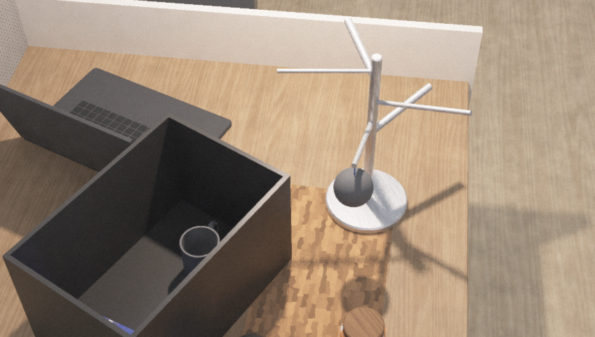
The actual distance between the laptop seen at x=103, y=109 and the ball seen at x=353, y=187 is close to 0.67 m.
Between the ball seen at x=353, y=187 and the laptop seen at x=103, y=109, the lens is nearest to the ball.
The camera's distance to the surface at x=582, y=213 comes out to 2.63 m.
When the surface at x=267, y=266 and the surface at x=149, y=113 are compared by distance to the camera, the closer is the surface at x=267, y=266.
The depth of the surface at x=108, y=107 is 1.86 m.
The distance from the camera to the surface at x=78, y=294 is 1.54 m.
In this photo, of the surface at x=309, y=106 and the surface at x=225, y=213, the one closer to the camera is the surface at x=225, y=213.
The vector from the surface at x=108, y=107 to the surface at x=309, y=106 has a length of 0.42 m.
